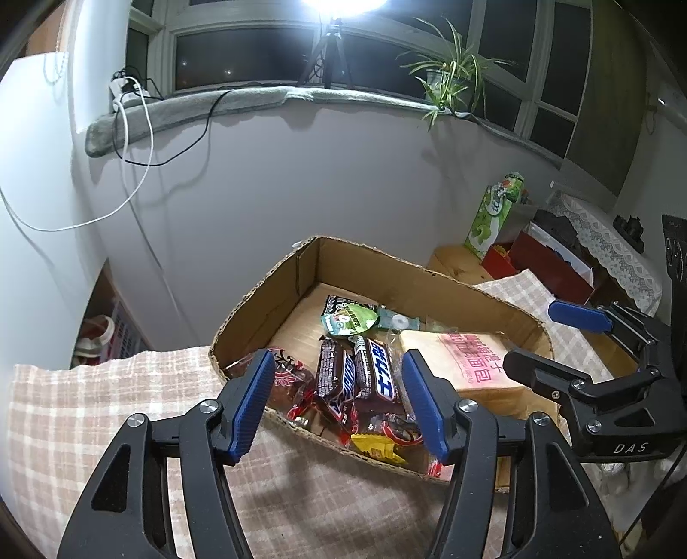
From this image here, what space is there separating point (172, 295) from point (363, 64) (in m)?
1.23

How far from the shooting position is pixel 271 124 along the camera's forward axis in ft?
1.40

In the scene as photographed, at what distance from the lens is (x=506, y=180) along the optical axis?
26.54 inches

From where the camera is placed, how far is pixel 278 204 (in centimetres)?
55.0

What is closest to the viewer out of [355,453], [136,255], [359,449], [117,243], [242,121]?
[355,453]

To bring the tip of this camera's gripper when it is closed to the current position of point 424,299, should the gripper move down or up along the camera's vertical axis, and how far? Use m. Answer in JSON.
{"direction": "up", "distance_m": 0.021}

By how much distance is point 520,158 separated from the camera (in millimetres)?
666

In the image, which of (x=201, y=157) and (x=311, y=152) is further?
(x=311, y=152)

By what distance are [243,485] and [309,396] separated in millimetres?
87

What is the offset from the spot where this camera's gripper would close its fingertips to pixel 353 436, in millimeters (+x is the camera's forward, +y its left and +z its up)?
(13, -9, -58)

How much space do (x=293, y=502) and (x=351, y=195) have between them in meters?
0.59

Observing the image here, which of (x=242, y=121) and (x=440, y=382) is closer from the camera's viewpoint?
(x=440, y=382)

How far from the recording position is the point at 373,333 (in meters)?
0.24

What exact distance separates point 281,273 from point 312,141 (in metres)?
0.38

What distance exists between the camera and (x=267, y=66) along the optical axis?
847 millimetres

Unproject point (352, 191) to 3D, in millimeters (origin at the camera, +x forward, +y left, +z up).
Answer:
(587, -32, 219)

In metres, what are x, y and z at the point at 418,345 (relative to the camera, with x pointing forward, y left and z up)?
(0.198, -0.063, -0.047)

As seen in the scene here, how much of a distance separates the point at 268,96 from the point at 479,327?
0.49 m

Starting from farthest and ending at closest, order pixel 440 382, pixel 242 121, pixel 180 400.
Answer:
1. pixel 242 121
2. pixel 180 400
3. pixel 440 382

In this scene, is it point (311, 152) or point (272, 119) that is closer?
point (272, 119)

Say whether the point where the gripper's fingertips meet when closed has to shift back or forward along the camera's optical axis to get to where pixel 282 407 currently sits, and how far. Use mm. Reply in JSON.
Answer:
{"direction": "forward", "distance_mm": 28}

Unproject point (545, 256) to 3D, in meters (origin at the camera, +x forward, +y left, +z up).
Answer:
(0.587, -0.595, 0.085)

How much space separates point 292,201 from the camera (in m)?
0.56

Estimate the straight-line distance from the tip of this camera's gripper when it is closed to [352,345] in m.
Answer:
0.08

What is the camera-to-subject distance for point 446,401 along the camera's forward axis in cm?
7.9

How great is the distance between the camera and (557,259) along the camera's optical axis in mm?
558

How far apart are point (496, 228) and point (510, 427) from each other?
2.719ft
